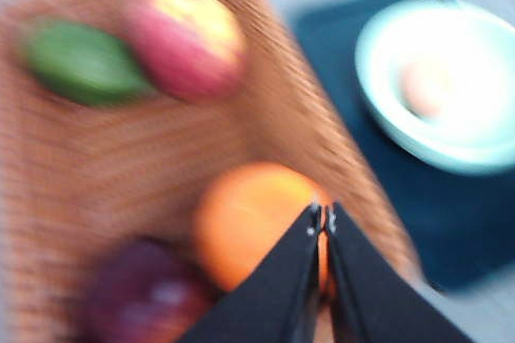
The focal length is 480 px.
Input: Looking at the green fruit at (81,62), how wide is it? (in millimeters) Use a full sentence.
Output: The span of the green fruit at (81,62) from edge to edge is 54 millimeters.
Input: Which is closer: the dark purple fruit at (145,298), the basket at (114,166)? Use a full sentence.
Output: Comparing the dark purple fruit at (145,298) with the basket at (114,166), the nearer to the camera is the dark purple fruit.
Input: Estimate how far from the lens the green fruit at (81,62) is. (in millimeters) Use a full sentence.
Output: In this image, the depth of the green fruit at (81,62) is roughly 322 millimeters.
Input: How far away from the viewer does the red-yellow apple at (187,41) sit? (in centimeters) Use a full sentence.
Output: In camera coordinates, the red-yellow apple at (187,41) has a depth of 31.9 centimeters.
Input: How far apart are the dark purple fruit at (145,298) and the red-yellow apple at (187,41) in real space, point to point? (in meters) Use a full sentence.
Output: The dark purple fruit at (145,298) and the red-yellow apple at (187,41) are 0.161 meters apart.
